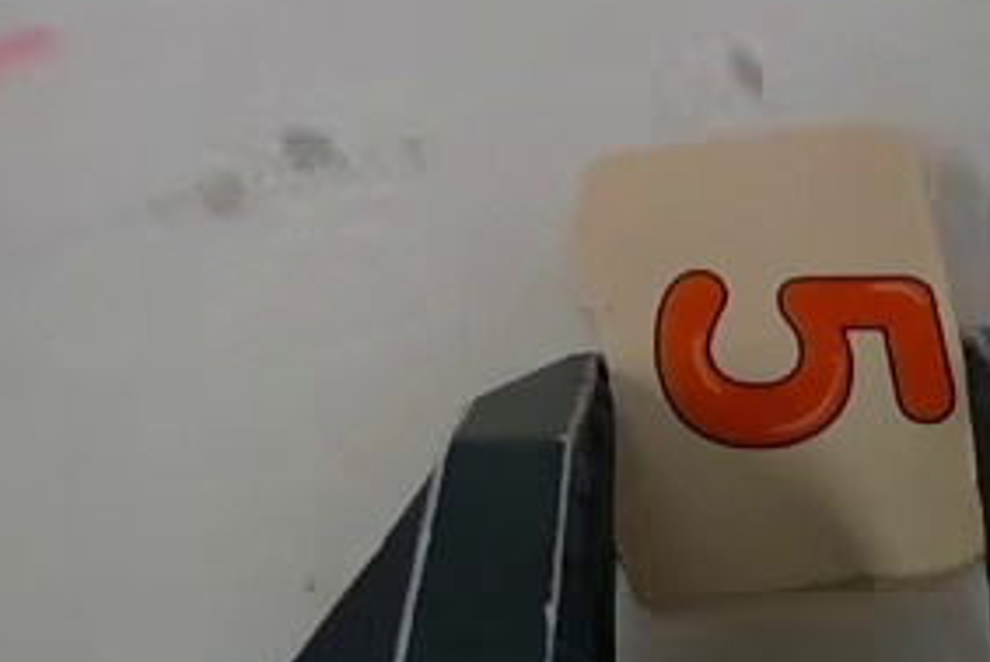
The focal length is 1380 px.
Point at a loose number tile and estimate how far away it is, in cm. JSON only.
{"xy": [781, 362], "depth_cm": 10.2}
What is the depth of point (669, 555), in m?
0.099
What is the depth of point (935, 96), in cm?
12.5
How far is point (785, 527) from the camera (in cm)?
9.8
